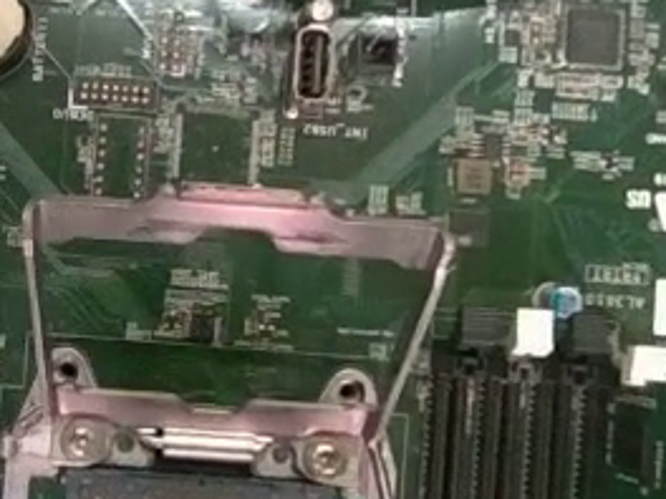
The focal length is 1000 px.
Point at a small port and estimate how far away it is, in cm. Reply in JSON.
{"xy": [314, 46], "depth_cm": 18.7}
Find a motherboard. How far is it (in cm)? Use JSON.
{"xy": [180, 210], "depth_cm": 19.7}
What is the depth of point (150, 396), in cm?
19.6
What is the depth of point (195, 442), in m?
0.191
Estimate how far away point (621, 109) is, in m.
0.201
